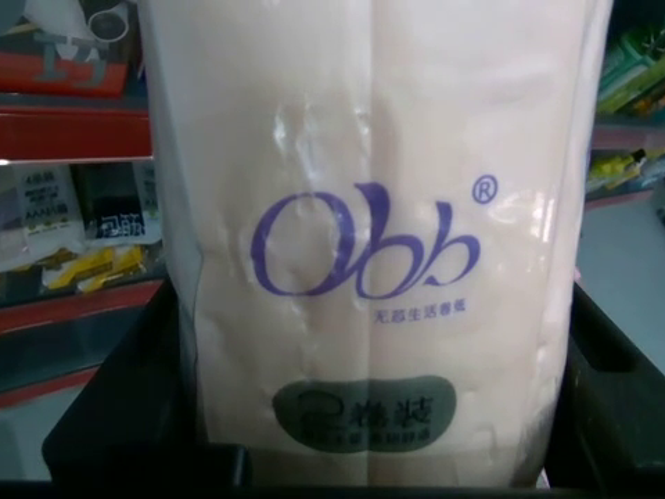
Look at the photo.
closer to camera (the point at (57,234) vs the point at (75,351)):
The point at (57,234).
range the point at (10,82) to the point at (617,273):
2620 mm.
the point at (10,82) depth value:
250 mm.
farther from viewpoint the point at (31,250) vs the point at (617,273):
The point at (617,273).
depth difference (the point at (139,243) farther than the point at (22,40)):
371 mm.
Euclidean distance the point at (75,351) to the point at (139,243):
477 mm.
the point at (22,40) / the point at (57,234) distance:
388 mm.
